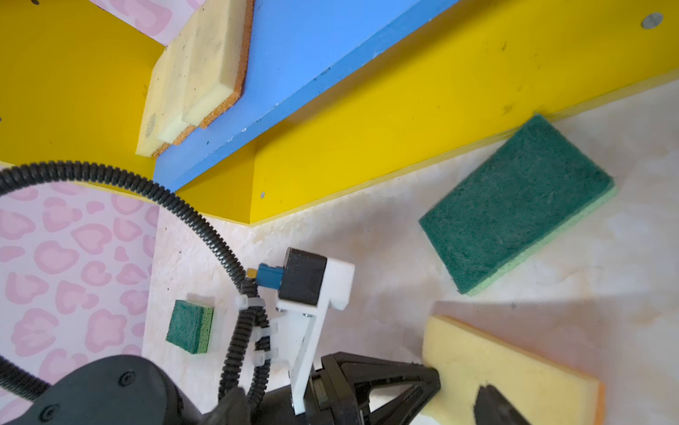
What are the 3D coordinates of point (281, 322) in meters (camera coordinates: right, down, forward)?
(-0.036, 0.066, 0.192)

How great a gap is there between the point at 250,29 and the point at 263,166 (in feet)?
0.734

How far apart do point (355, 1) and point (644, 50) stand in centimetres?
18.0

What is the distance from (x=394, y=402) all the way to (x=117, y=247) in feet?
2.789

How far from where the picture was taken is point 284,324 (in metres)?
0.192

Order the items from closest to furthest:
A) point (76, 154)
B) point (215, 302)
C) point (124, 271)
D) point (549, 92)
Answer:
point (549, 92) < point (76, 154) < point (215, 302) < point (124, 271)

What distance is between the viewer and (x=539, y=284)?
19.8cm

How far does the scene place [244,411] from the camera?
0.090 meters

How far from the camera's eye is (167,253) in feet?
2.342

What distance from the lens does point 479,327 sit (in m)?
0.219

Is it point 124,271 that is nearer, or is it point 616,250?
point 616,250

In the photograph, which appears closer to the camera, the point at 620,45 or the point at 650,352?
the point at 650,352

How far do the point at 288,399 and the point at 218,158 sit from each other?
7.80 inches

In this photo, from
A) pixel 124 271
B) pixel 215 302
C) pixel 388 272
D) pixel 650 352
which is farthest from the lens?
pixel 124 271

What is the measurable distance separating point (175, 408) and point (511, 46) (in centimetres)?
31.3

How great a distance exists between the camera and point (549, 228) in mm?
186

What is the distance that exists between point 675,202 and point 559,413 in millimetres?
132

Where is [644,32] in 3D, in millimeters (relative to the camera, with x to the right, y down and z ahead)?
(190, -105, 182)

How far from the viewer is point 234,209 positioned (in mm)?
454

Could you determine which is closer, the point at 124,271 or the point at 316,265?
the point at 316,265

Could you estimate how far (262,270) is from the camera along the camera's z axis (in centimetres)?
19.1

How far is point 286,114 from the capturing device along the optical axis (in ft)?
0.728

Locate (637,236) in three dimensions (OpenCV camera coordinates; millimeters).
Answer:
(180, 14, 169)
